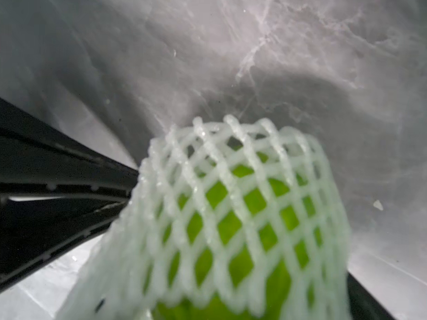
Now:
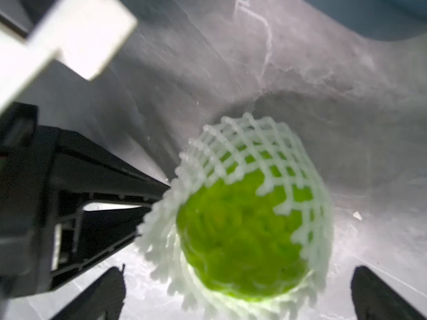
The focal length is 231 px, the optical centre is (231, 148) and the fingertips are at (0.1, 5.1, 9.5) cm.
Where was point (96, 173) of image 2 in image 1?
[1, 150]
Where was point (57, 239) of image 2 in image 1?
out of view
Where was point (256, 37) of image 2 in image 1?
out of view
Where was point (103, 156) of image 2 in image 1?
[23, 124]
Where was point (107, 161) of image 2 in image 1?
[29, 132]
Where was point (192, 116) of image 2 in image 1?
[167, 72]
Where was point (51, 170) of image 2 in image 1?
out of view
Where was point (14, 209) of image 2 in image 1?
out of view
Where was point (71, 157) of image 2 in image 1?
out of view
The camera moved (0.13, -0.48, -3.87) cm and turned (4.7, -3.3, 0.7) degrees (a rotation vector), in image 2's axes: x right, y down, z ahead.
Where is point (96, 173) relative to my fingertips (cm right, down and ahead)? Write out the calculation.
Same point in image 1: (1, 150)
Lens distortion: small
Corrected for the turn = (1, 150) rotated by (-4.7, 3.3, -0.7) degrees = (25, 171)
Parallax in x = 25 - 96 = -71 px
Pixels from centre = 25 - 231 = -206 px
Depth = (focal length * move right - pixels from centre * move ahead) / parallax = (231 * 0.13 - (-206) * (-3.87)) / (-71) = (30.03 - 797.22) / (-71) = -767.19 / (-71) = 10.8 cm
Right of the camera = (x - centre x) * depth / focal length = (96 - 231) * 10.8 / 231 = -6.3 cm
Down from the camera = (y - centre y) * depth / focal length = (173 - 148) * 10.8 / 231 = 1.2 cm
From the fingertips = (right, down, depth) - fingertips = (-6.3, 1.2, 10.8) - (0.1, 5.1, 9.5) = (-6.4, -3.9, 1.3) cm
Between the fingers? no
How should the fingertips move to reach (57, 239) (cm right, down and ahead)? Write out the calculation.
Same point in image 1: out of view, so can't triangulate
Depth: about 10.1 cm
Right of the camera: about -7.6 cm
Down from the camera: about 3.7 cm
From the fingertips = (right, down, depth) - fingertips = (-7.6, 3.7, 10.1) - (0.1, 5.1, 9.5) = (-7.7, -1.4, 0.6) cm
Between the fingers? no
